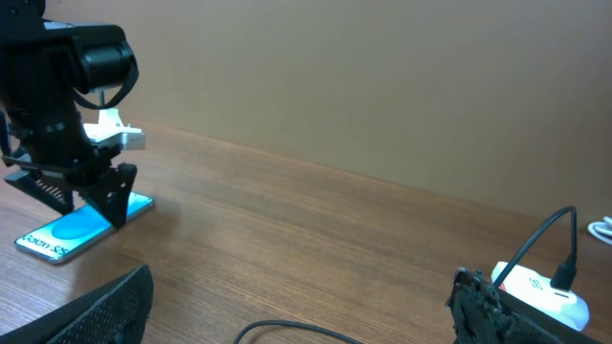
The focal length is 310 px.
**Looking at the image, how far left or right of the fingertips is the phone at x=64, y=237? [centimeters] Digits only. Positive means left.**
27.7

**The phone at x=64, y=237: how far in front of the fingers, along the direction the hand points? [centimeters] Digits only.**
21.7

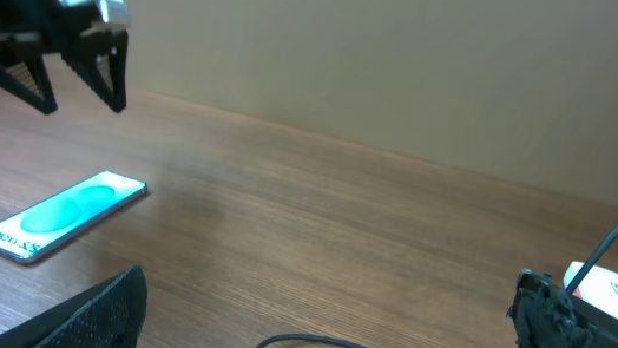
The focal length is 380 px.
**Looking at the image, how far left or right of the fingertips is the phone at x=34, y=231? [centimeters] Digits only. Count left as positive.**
27.9

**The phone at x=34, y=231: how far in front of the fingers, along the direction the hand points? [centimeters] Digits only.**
21.7

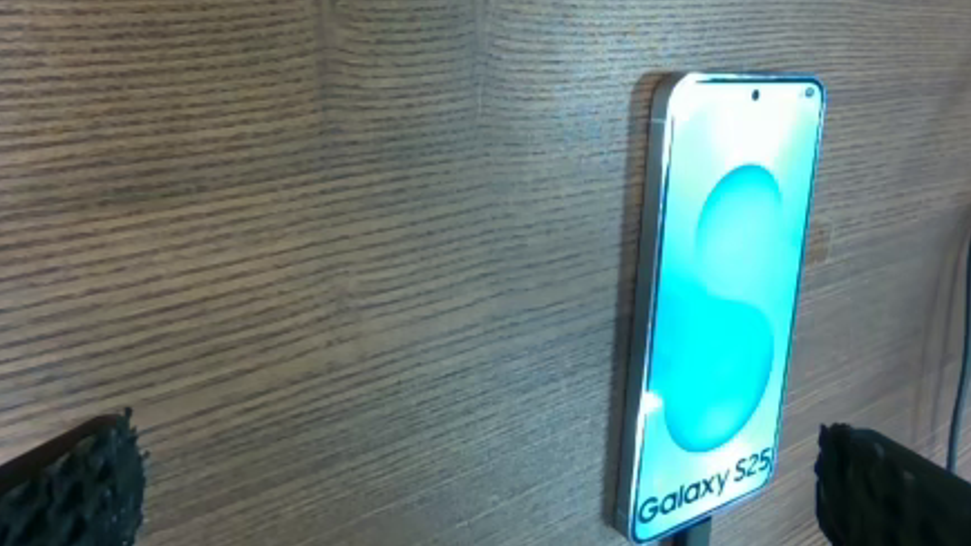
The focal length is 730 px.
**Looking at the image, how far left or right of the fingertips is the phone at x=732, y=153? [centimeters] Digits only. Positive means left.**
-6.9

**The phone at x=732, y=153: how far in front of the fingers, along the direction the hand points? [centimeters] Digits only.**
12.2

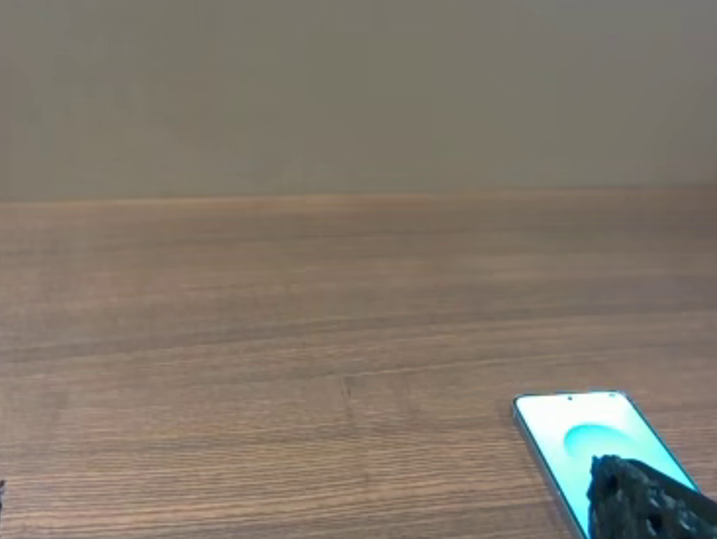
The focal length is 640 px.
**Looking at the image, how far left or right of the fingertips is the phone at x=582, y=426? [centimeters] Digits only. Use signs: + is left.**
-15.0

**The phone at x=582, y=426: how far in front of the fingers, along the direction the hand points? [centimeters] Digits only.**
19.9

